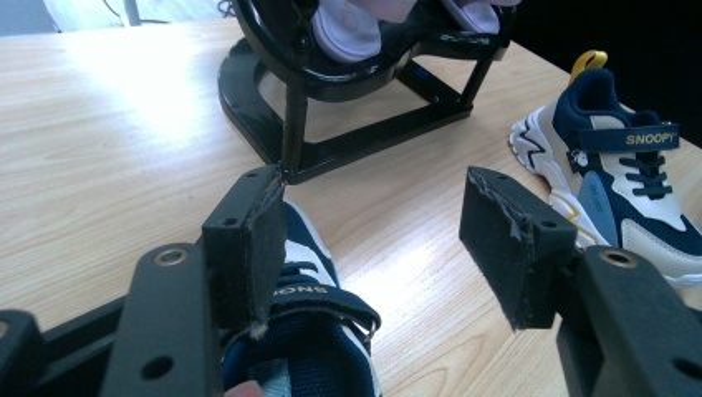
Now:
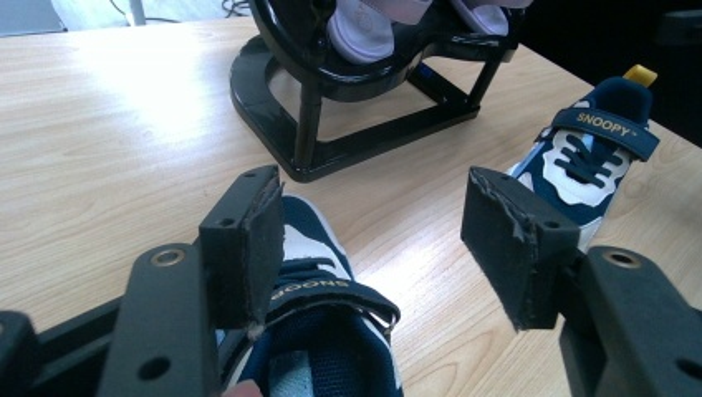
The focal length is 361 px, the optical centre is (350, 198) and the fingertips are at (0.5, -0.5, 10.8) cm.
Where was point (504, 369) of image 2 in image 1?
[494, 374]
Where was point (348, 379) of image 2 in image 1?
[328, 389]
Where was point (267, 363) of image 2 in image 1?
[245, 371]
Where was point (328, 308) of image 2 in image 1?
[308, 315]
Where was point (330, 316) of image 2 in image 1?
[309, 324]
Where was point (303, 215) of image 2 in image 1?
[289, 219]
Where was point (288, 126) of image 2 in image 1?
[277, 127]
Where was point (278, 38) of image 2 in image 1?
[262, 38]
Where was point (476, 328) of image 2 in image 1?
[466, 332]
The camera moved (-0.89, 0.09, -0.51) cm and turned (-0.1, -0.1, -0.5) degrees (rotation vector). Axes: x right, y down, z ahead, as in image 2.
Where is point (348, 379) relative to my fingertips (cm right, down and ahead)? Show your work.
Match in image 1: (328, 389)
Lens distortion: small
Without the rotation = (328, 389) rotated by (0.1, 0.1, 0.5) degrees = (327, 388)
Disparity in x = 327 - 348 = -21 px
Pixels from centre = 327 - 350 = -23 px
Depth = (focal length * move right - pixels from centre * move ahead) / disparity = (361 * (-0.89) - (-23) * (-0.51)) / (-21) = (-321.29 - 11.73) / (-21) = -333.02 / (-21) = 15.9 cm
Right of the camera = (x - centre x) * depth / focal length = (348 - 350) * 15.9 / 361 = -0.1 cm
Down from the camera = (y - centre y) * depth / focal length = (379 - 198) * 15.9 / 361 = 8.0 cm
From the fingertips = (right, down, depth) - fingertips = (-0.1, 8.0, 15.9) - (0.5, -0.5, 10.8) = (-0.6, 8.5, 5.1) cm
If I closed now, would that point be between the fingertips? no
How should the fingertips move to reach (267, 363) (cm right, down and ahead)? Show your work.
Match in image 1: (245, 371)
Lens distortion: small
Without the rotation = (245, 371) rotated by (0.1, 0.1, 0.5) degrees = (244, 369)
Disparity in x = 244 - 267 = -23 px
Pixels from centre = 244 - 350 = -106 px
Depth = (focal length * move right - pixels from centre * move ahead) / disparity = (361 * (-0.89) - (-106) * (-0.51)) / (-23) = (-321.29 - 54.06) / (-23) = -375.35 / (-23) = 16.3 cm
Right of the camera = (x - centre x) * depth / focal length = (267 - 350) * 16.3 / 361 = -3.7 cm
Down from the camera = (y - centre y) * depth / focal length = (363 - 198) * 16.3 / 361 = 7.5 cm
From the fingertips = (right, down, depth) - fingertips = (-3.7, 7.5, 16.3) - (0.5, -0.5, 10.8) = (-4.2, 8.0, 5.5) cm
If I closed now, would that point be between the fingertips? no
